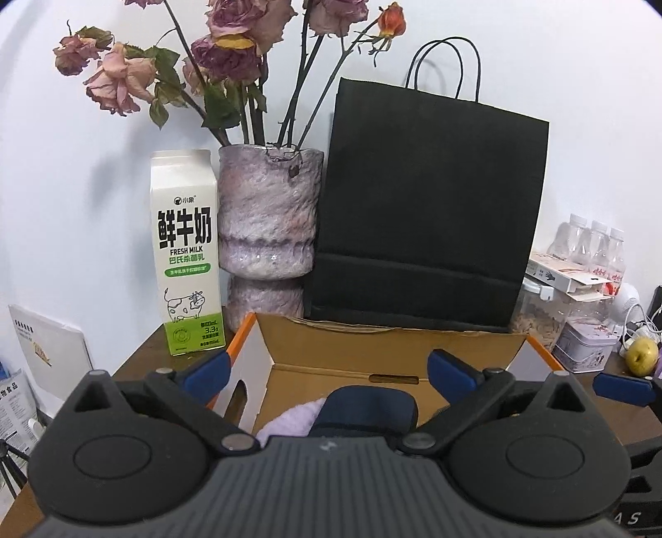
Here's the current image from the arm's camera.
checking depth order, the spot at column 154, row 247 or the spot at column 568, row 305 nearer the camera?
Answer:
The spot at column 154, row 247, I think.
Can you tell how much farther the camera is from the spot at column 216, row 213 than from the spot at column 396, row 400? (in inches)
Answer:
Something like 3.5 in.
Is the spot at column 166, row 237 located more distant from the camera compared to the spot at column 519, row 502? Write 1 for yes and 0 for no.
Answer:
1
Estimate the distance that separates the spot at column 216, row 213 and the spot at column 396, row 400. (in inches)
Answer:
Close to 9.9 in.
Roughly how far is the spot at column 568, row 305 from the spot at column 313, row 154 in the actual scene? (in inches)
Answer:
The distance is about 15.5 in.
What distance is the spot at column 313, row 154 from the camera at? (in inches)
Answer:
It's 12.5 in away.
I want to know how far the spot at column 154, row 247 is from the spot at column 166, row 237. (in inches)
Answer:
About 0.7 in, straight-line.
